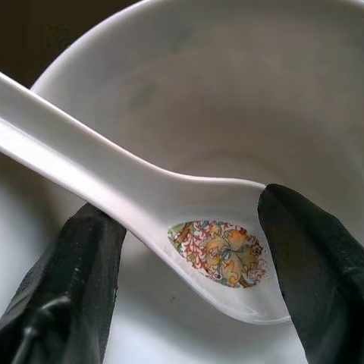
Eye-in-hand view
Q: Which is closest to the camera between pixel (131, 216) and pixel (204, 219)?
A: The closer one is pixel (131, 216).
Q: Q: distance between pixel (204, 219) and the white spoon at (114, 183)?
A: That's roughly 41 millimetres.
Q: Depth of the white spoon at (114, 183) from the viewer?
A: 91 millimetres, roughly.
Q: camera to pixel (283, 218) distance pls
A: Looks like 87 millimetres.
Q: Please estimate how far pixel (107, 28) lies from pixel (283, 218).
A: 74 millimetres or so.
